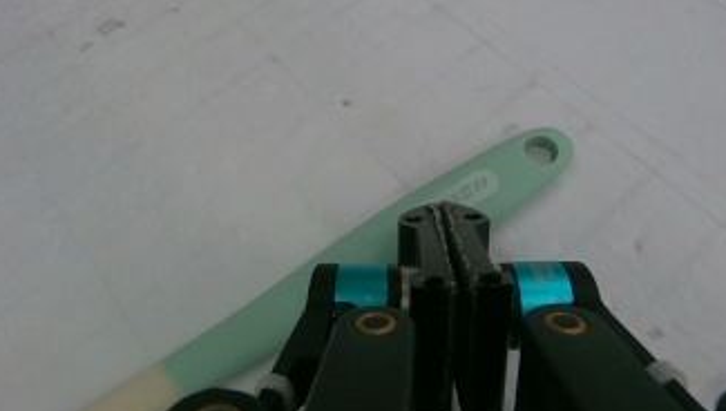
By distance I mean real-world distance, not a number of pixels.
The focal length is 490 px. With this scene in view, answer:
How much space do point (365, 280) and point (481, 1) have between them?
110 millimetres

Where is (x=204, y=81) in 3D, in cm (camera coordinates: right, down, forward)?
(-4.6, -3.6, 14.5)

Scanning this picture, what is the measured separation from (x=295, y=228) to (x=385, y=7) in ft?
0.251

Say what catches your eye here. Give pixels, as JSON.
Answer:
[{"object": "spatula handle", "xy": [284, 318]}]

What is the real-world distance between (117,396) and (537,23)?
145 millimetres

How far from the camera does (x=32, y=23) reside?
164 millimetres

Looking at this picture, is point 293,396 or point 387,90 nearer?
point 293,396

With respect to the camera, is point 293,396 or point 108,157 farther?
point 108,157

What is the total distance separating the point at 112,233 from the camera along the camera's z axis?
12.5 centimetres

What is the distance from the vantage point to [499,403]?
7.3 centimetres

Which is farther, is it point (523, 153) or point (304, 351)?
point (523, 153)

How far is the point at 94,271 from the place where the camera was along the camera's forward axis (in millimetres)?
121

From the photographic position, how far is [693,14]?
0.137 m

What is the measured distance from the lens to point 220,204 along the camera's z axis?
126mm

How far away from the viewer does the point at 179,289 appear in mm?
116

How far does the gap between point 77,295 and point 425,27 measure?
4.62 inches

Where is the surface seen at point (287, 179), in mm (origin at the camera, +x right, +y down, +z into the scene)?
(-19, -6, 127)

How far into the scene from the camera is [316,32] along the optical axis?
149mm
